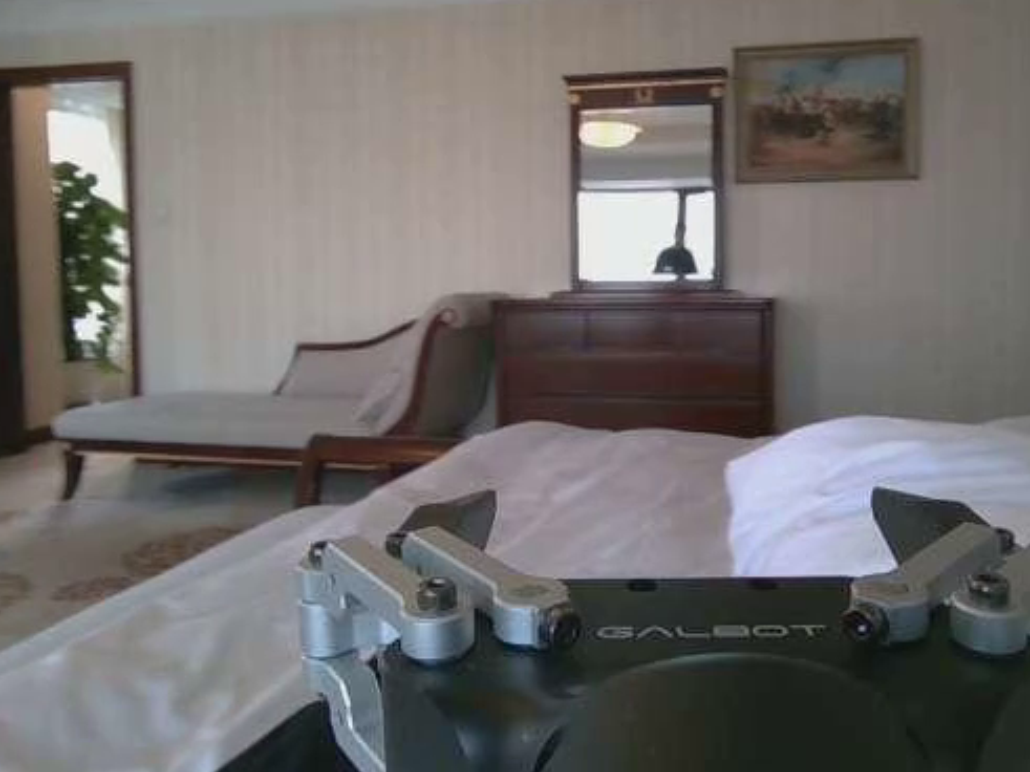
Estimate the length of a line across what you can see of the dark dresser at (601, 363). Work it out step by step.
True size ≈ 107.8 cm
Edges: (498, 363), (770, 363)
Size in the image = 770 - 498 = 272 px
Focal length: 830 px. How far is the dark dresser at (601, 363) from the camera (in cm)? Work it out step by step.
Depth = focal length * true size / size in the image = 830 * 107.8 / 272 = 328.9 cm
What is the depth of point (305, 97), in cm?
387.5
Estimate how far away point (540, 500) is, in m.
1.288
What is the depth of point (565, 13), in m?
3.654
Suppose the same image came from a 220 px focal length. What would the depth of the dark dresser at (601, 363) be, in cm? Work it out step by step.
Depth = focal length * true size / size in the image = 220 * 107.8 / 272 = 87.2 cm
